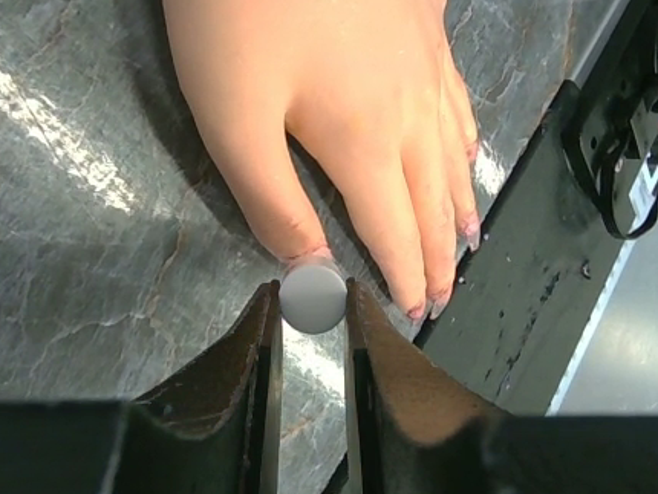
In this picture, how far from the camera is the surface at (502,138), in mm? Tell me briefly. The surface at (502,138) appears at a camera distance of 253 millimeters.
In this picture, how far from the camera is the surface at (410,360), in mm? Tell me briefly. The surface at (410,360) appears at a camera distance of 97 millimeters.
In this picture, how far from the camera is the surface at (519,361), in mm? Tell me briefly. The surface at (519,361) appears at a camera distance of 284 millimeters.
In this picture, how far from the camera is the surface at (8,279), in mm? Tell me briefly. The surface at (8,279) appears at a camera distance of 130 millimeters.
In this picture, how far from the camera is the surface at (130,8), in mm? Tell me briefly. The surface at (130,8) appears at a camera distance of 138 millimeters.
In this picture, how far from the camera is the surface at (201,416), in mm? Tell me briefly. The surface at (201,416) appears at a camera distance of 74 millimeters.
